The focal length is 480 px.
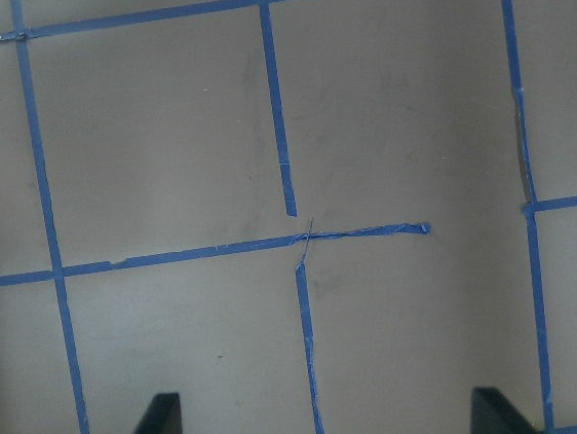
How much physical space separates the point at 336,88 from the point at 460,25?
5.34 inches

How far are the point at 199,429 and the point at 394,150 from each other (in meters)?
0.348

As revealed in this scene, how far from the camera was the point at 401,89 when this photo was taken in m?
0.473

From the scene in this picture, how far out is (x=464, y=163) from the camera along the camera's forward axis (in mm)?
477

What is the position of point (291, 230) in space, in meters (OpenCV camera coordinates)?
(0.003, 0.014, 0.480)

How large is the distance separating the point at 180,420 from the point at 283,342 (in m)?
0.347

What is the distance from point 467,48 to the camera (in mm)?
472

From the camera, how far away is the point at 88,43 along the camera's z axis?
472 millimetres

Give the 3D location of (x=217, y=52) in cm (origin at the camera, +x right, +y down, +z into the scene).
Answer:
(-7.0, -16.1, 47.2)

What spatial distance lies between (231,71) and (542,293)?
1.260 feet

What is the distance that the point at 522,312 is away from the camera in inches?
19.03

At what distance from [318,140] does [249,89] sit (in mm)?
84

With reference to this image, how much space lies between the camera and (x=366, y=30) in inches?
18.53

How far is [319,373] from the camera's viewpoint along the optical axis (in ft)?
1.596

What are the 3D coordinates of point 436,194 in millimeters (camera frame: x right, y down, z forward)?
(148, -22, 478)

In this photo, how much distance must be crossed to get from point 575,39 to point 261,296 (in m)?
0.401

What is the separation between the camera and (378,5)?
47.0cm

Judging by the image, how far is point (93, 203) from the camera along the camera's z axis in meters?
0.478
